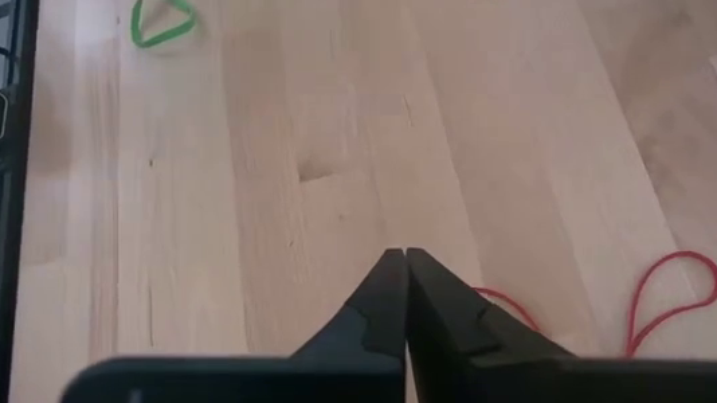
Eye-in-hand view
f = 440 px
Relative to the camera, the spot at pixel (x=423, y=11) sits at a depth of 0.285 meters.
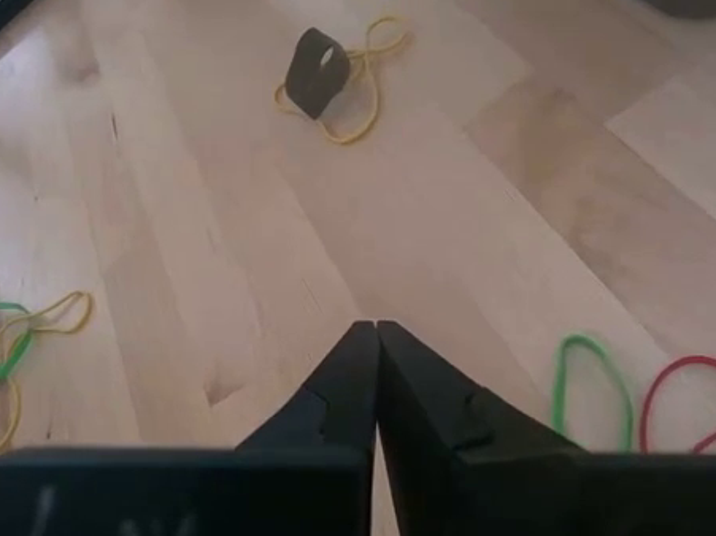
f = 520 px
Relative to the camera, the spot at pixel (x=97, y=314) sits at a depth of 0.322 meters.
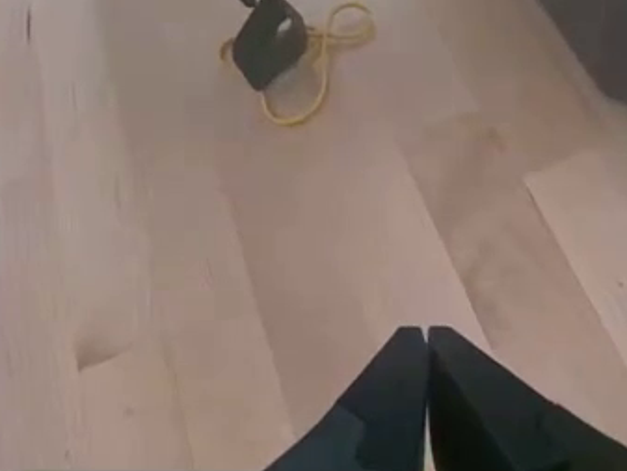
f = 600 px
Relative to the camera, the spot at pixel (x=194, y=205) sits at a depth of 0.327 meters.
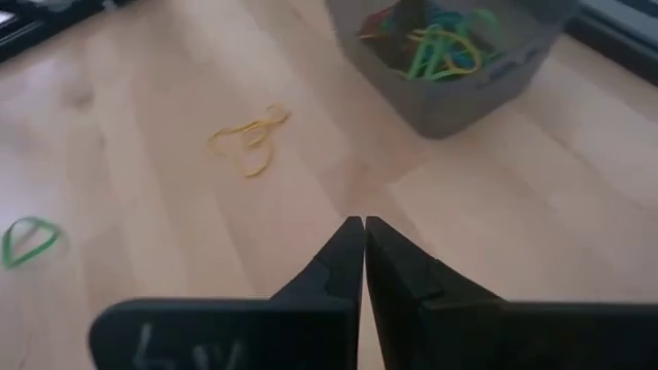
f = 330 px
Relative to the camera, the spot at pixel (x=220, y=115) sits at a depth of 0.377 meters.
